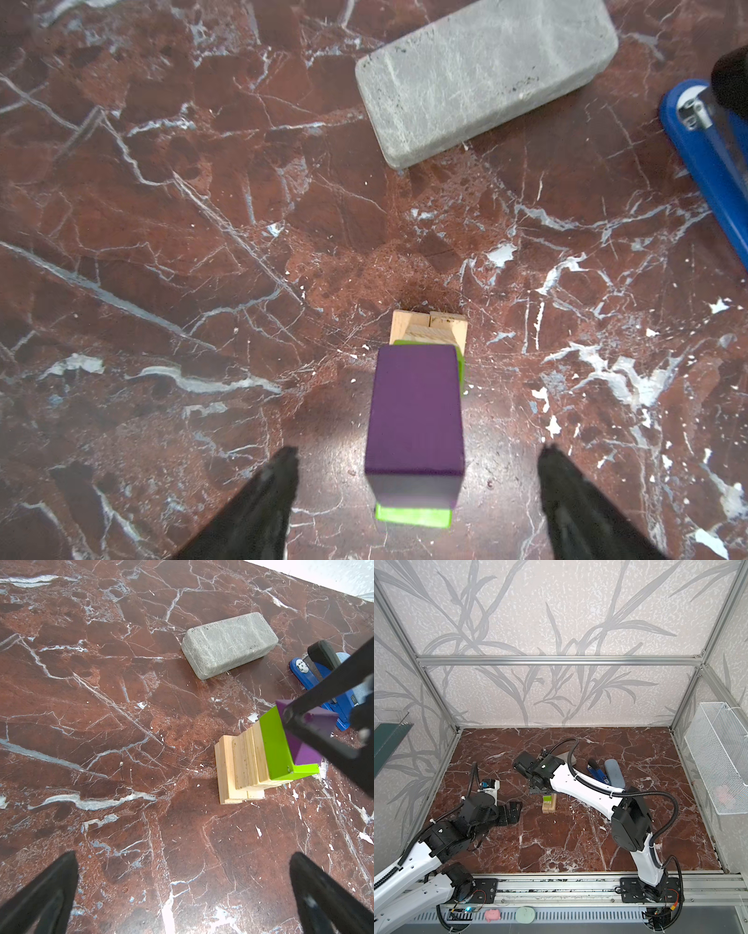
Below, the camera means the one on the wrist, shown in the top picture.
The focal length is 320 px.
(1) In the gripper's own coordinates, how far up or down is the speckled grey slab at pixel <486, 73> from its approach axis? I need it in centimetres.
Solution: 10.9 cm up.
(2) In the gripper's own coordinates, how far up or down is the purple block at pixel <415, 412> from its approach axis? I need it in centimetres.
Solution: 0.7 cm up.
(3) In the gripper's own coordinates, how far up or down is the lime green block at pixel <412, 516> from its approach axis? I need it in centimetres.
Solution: 4.1 cm down.
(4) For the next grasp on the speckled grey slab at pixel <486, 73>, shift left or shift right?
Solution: Right.
